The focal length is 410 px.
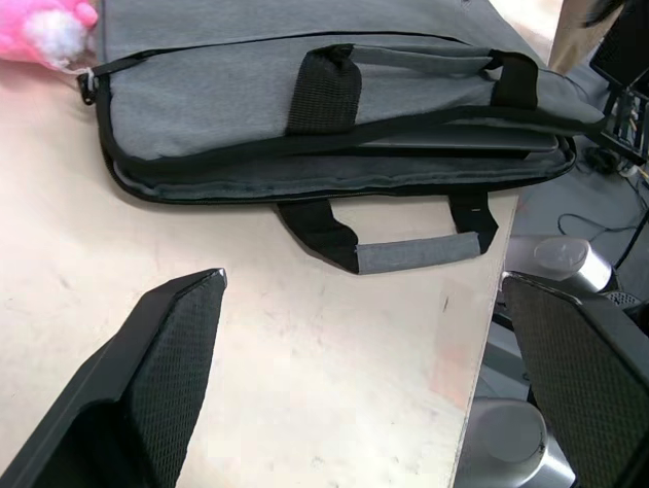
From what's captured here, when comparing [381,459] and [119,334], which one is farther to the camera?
[381,459]

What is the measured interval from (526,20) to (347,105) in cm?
37.8

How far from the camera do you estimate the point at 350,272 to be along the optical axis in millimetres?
247

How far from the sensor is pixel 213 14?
0.873 feet

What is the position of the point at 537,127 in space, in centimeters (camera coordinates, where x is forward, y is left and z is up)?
(28.2, -15.0, 8.2)

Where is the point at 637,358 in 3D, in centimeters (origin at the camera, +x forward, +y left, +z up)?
(6.4, -5.0, -1.8)

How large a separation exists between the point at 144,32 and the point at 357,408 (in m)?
0.261

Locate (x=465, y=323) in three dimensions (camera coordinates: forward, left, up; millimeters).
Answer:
(246, -86, -48)

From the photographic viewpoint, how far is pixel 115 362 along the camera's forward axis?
62mm

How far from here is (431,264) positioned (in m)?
0.261

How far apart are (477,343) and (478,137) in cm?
13.6

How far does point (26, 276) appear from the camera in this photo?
0.210m

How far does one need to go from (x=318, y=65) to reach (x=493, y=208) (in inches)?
6.46

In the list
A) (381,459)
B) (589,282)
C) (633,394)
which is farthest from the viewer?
(589,282)

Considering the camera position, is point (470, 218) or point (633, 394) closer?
point (633, 394)

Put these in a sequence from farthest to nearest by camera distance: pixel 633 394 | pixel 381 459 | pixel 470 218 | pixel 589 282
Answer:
pixel 589 282 > pixel 470 218 > pixel 381 459 > pixel 633 394

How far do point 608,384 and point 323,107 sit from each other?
194 mm

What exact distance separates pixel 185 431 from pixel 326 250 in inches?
7.01

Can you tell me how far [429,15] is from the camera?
30.9 cm

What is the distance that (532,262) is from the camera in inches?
20.01

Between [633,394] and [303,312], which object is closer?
[633,394]

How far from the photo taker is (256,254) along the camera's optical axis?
0.240 meters

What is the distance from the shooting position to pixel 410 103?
0.246m
